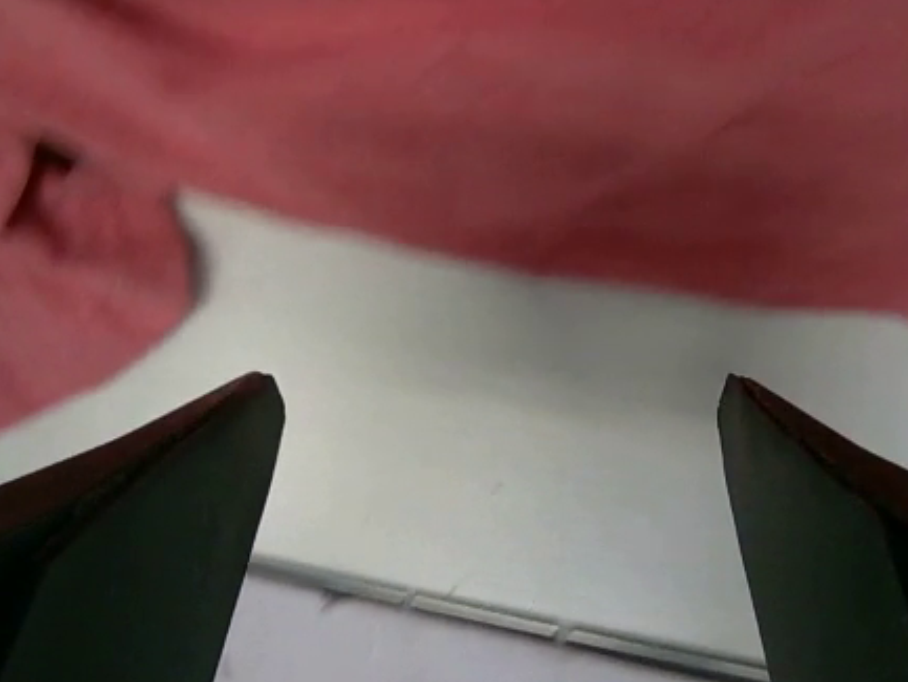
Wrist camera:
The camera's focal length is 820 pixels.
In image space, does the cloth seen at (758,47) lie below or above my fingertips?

Above

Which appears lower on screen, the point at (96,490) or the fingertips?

The point at (96,490)

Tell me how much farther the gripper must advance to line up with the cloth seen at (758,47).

3.3 inches

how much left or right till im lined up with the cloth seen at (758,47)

Right 2.3 inches

